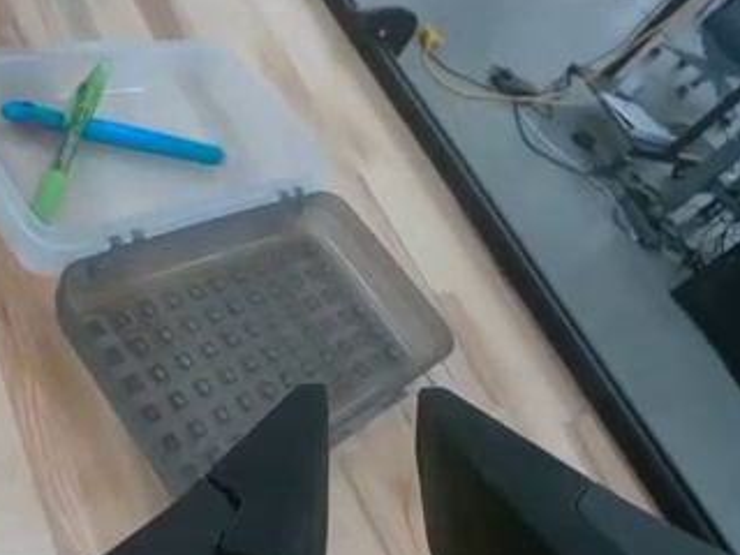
[request] How much left-right adjustment before the fingers are lined up with the green pen at <93, 86>?
[reply] Left by 135 millimetres
[request] Am I to the right of the blue pen at <112, 132>, meaning I should slide left? Return a boolean.
[reply] True
[request] How far is it, along the gripper's heading, from the fingertips to the green pen at <93, 86>?
[reply] ~357 millimetres
[request] How much reach is still needed along the approach axis to get level with the blue pen at <112, 132>?
[reply] ~351 millimetres
